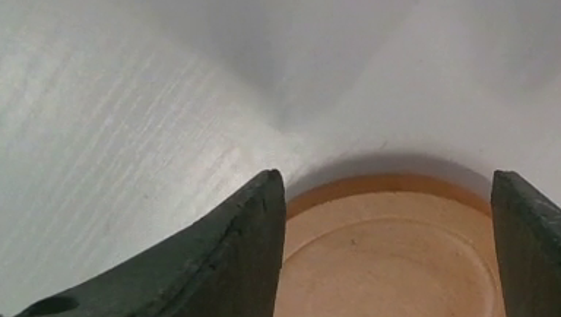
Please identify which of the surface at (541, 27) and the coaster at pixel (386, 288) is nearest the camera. the surface at (541, 27)
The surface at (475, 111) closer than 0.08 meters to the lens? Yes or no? no
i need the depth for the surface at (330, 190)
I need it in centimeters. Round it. 17 centimeters
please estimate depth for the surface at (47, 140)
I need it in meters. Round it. 0.17 meters
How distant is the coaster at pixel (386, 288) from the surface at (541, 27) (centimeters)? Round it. 8 centimeters
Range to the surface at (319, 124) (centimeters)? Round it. 16 centimeters
